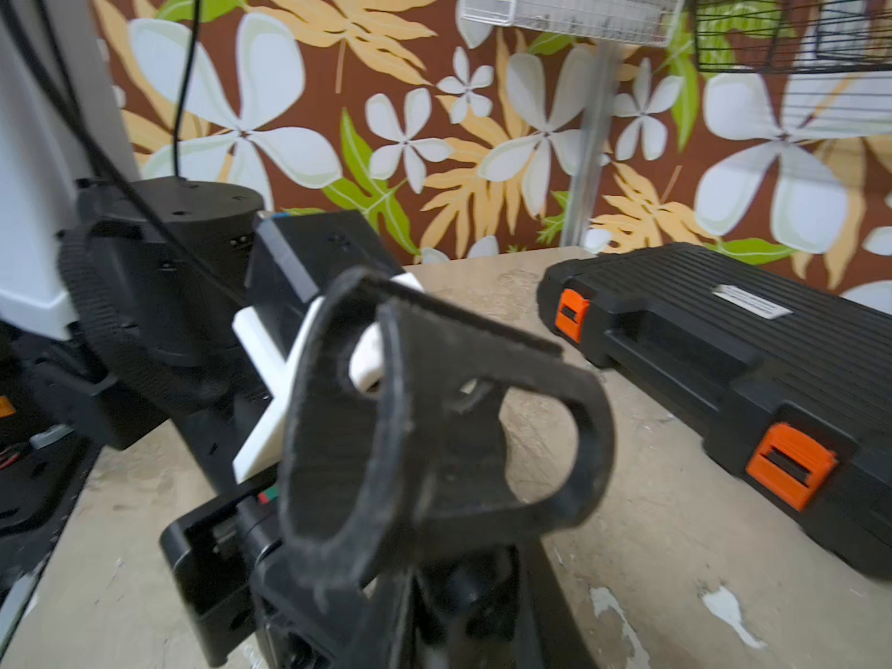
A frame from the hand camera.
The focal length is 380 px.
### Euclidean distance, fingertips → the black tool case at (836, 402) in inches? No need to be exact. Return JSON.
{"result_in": 12}

